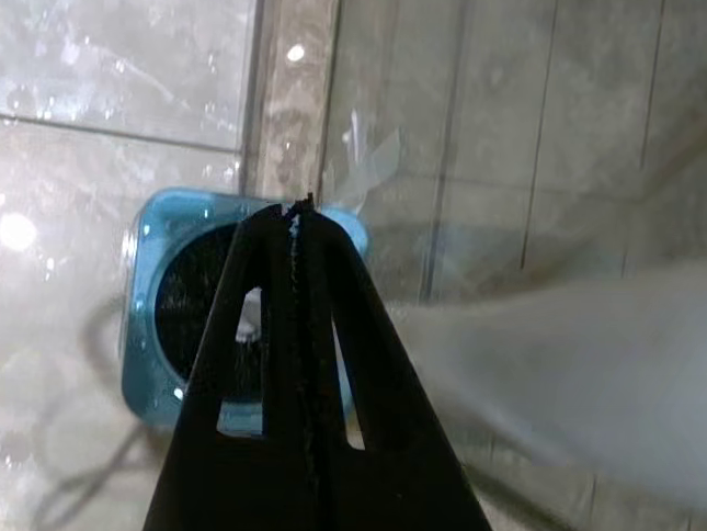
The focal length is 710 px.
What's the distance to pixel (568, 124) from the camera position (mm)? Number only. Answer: 492
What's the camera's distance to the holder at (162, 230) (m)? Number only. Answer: 0.269
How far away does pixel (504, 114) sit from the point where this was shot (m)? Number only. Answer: 0.476
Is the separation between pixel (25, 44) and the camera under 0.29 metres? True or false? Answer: false
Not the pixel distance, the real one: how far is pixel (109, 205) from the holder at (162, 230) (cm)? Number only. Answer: 17.0
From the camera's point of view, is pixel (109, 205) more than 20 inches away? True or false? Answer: false
